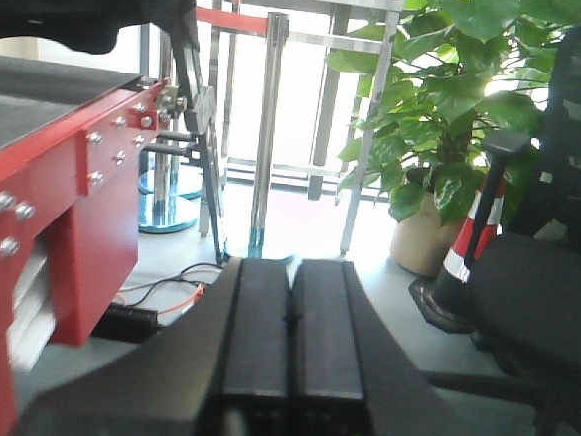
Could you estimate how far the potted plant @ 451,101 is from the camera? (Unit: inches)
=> About 52.8 inches
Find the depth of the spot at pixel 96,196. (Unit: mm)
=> About 665 millimeters
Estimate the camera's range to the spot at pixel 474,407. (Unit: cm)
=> About 125.0 centimeters
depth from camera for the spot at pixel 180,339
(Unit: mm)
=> About 85 millimeters
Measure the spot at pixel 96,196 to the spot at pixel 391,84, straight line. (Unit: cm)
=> About 120.1 centimeters
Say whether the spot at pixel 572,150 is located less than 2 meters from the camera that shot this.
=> Yes
